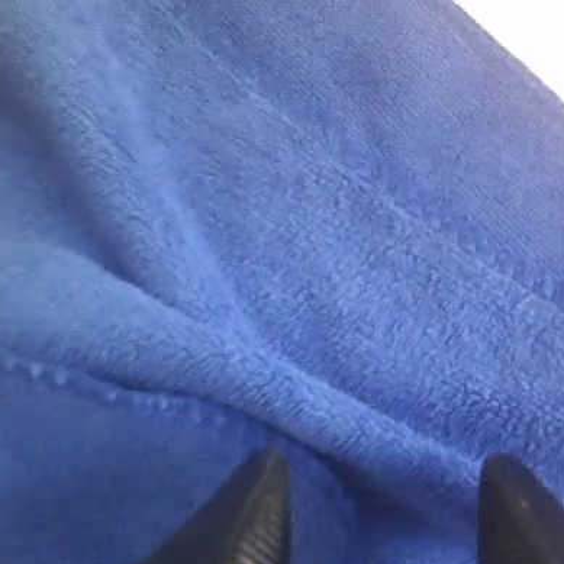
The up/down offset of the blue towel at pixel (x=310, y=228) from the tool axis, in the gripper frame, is 0.039 metres up.
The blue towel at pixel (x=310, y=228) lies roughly 0.054 metres from the fingertips.
